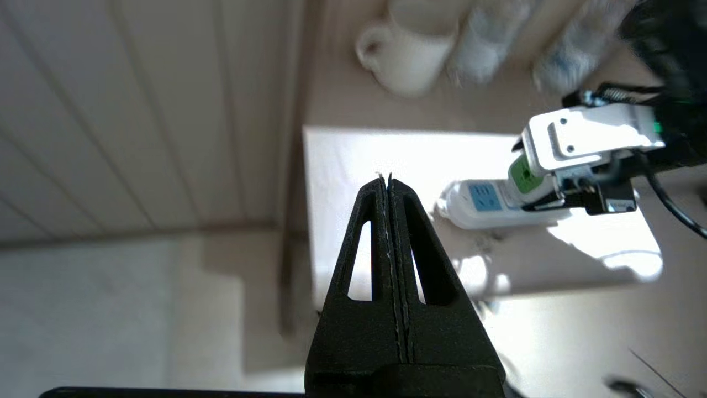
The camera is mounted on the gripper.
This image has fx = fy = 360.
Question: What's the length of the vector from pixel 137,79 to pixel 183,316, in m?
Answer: ~0.651 m

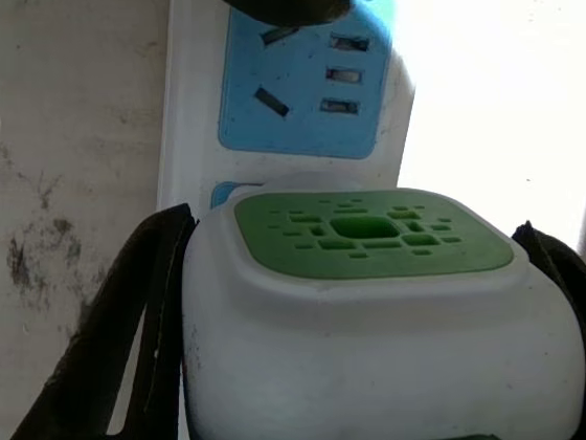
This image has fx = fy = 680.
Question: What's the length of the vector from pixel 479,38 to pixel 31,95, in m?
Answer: ~0.113 m

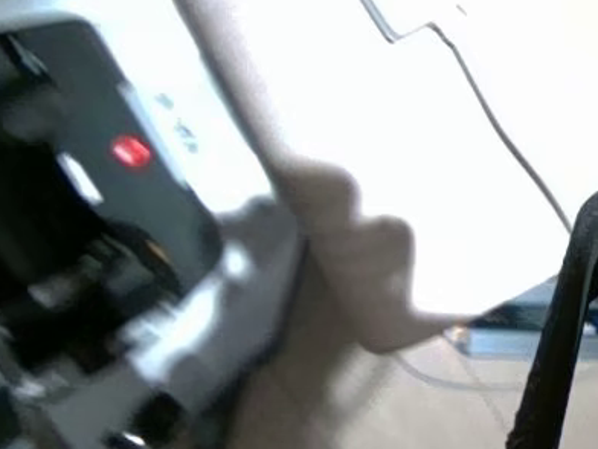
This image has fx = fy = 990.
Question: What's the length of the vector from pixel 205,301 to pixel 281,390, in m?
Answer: ~0.295 m

